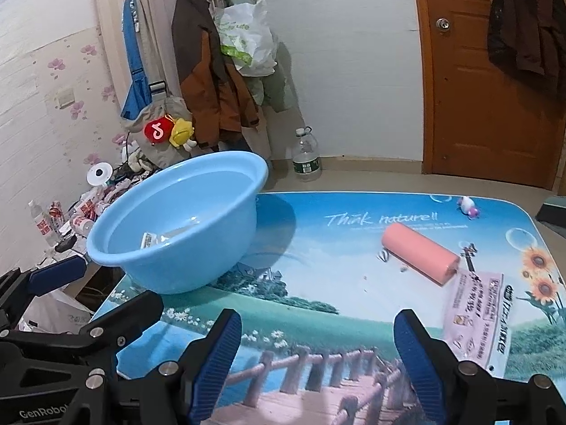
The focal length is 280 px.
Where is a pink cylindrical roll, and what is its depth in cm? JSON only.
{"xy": [410, 246], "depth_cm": 27.6}
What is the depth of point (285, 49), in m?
1.317
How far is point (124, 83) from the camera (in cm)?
93.1
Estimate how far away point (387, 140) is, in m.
1.526
